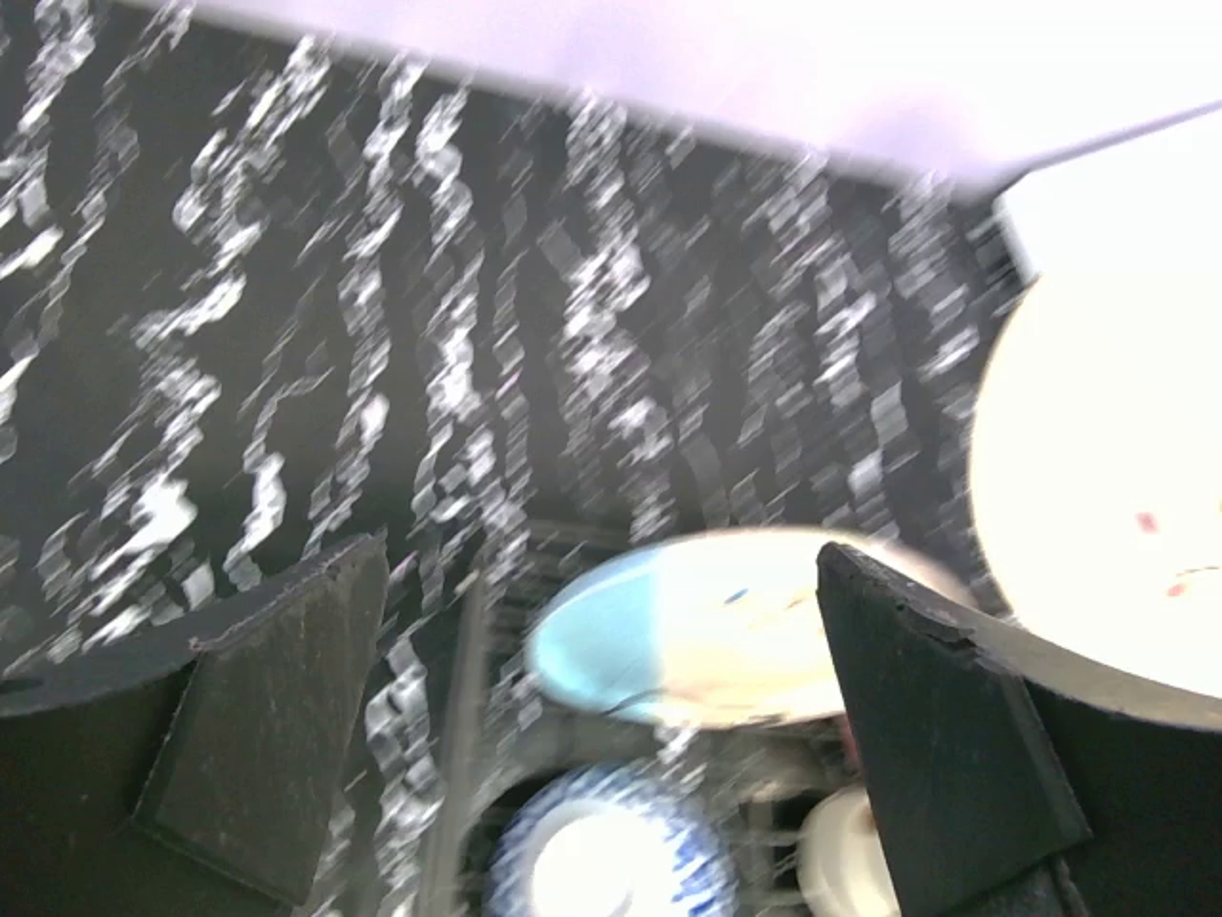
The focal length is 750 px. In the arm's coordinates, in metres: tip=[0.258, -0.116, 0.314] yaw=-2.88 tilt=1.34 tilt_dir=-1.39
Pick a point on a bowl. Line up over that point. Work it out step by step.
Bowl: at (604, 845)
Going straight down, the gripper lands at: (439, 734)
Offset right in the image: about 0.065 m
Offset up in the image: about -0.052 m
Image right, in the arm's axes = (cos(yaw), sin(yaw)) = (cos(-2.88), sin(-2.88)) = (-0.966, -0.259)
Image up, in the arm's axes = (-sin(yaw), cos(yaw)) = (0.259, -0.966)
Move = offset right * image right + offset up * image up = 0.065 * (-0.966, -0.259) + (-0.052) * (0.259, -0.966) = (-0.076, 0.033) m
Target = tip + move = (0.258, -0.116) + (-0.076, 0.033) = (0.182, -0.083) m
Distance to move = sqrt((-0.076)^2 + 0.033^2) = 0.083 m
Lined up before the move (within 0.02 m)? 0.083 >= 0.02, so no
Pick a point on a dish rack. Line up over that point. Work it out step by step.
Dish rack: at (757, 778)
Going straight down, the gripper lands at: (439, 734)
Offset right in the image: about 0.192 m
Offset up in the image: about -0.017 m
Image right, in the arm's axes = (cos(yaw), sin(yaw)) = (cos(-2.88), sin(-2.88)) = (-0.966, -0.259)
Image up, in the arm's axes = (-sin(yaw), cos(yaw)) = (0.259, -0.966)
Move = offset right * image right + offset up * image up = 0.192 * (-0.966, -0.259) + (-0.017) * (0.259, -0.966) = (-0.190, -0.033) m
Target = tip + move = (0.258, -0.116) + (-0.190, -0.033) = (0.068, -0.149) m
Distance to move = sqrt((-0.190)^2 + (-0.033)^2) = 0.193 m
Lined up before the move (within 0.02 m)? 0.193 >= 0.02, so no
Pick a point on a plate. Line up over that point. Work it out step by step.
Plate: at (690, 631)
Going straight down, the gripper lands at: (439, 734)
Offset right in the image: about 0.100 m
Offset up in the image: about 0.038 m
Image right, in the arm's axes = (cos(yaw), sin(yaw)) = (cos(-2.88), sin(-2.88)) = (-0.966, -0.259)
Image up, in the arm's axes = (-sin(yaw), cos(yaw)) = (0.259, -0.966)
Move = offset right * image right + offset up * image up = 0.100 * (-0.966, -0.259) + 0.038 * (0.259, -0.966) = (-0.087, -0.063) m
Target = tip + move = (0.258, -0.116) + (-0.087, -0.063) = (0.171, -0.179) m
Distance to move = sqrt((-0.087)^2 + (-0.063)^2) = 0.107 m
Lined up before the move (within 0.02 m)? 0.107 >= 0.02, so no
